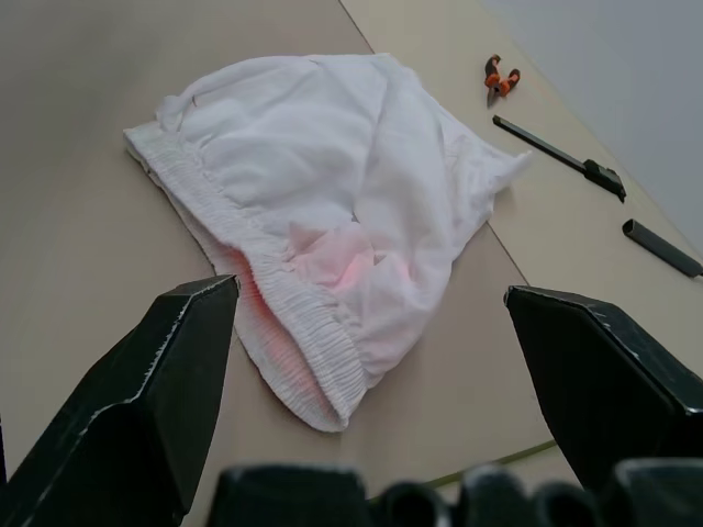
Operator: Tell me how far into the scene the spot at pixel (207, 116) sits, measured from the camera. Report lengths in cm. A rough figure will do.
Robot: 28
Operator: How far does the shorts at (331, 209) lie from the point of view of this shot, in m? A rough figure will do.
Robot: 0.28
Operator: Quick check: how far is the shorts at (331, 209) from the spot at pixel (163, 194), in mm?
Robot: 104
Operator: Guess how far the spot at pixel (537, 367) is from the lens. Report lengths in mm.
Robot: 87
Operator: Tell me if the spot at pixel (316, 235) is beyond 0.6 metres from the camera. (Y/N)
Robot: N
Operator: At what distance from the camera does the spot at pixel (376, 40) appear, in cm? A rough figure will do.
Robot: 46
